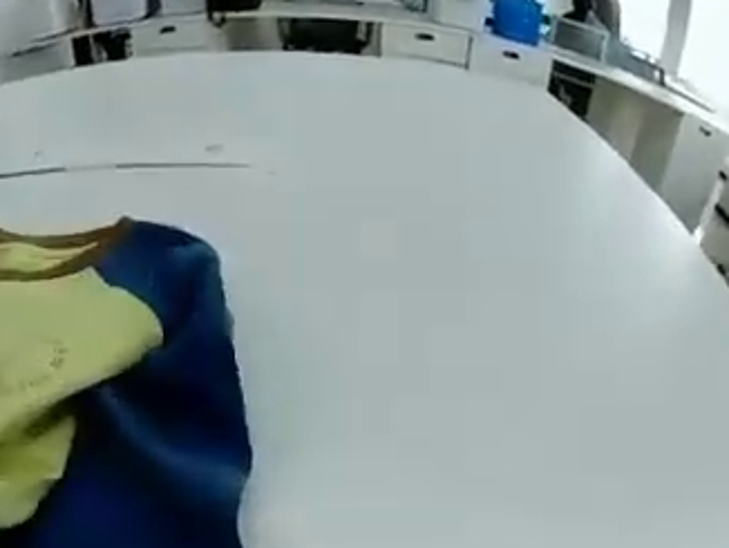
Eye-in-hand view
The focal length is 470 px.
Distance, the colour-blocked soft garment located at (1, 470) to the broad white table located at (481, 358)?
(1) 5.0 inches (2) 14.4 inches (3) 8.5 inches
3
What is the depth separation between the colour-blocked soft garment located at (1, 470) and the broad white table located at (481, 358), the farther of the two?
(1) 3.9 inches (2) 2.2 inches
1
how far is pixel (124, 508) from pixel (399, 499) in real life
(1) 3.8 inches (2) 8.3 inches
1
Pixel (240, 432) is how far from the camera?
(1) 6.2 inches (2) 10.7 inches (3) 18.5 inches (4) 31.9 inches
1
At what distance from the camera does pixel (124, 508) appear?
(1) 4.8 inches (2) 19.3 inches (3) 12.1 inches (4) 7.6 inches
1
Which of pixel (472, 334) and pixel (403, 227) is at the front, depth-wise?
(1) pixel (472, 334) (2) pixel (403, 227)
1
